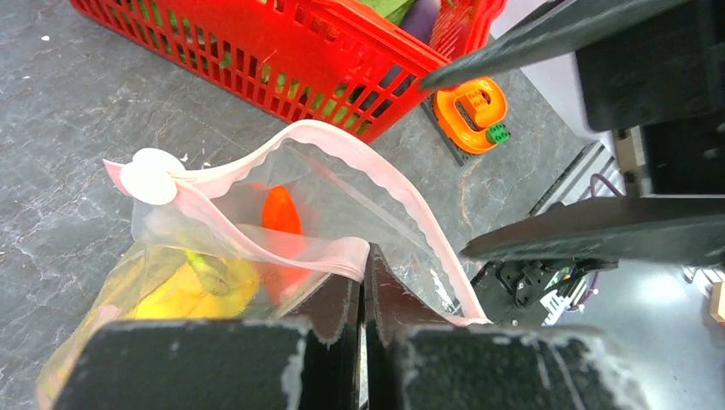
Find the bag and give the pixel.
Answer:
(343, 205)

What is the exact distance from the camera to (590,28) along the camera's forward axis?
0.11 m

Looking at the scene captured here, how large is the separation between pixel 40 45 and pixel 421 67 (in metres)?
0.43

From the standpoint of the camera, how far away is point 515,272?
0.54m

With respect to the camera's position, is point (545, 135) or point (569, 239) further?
point (545, 135)

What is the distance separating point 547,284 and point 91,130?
62.4cm

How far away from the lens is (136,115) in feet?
1.39

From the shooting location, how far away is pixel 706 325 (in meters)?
0.67

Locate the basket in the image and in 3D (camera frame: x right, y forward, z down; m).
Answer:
[282,61], at (-0.086, 0.367, -0.145)

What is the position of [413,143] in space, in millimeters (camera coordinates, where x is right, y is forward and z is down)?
(67, 557, -94)

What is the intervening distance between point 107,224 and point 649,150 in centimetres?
45.2

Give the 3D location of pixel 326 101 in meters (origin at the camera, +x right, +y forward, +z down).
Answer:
(-0.046, 0.402, -0.114)

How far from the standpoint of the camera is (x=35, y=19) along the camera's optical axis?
41.7 cm

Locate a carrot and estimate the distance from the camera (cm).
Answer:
[279, 219], 23.1 cm

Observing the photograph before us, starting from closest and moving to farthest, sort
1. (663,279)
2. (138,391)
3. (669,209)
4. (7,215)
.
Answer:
(138,391) < (669,209) < (7,215) < (663,279)

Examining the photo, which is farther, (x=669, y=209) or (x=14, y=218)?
(x=14, y=218)

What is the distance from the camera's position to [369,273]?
112 millimetres

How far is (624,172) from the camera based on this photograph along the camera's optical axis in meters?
0.16

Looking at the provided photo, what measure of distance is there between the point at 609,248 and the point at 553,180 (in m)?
0.58

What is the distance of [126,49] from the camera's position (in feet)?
1.46
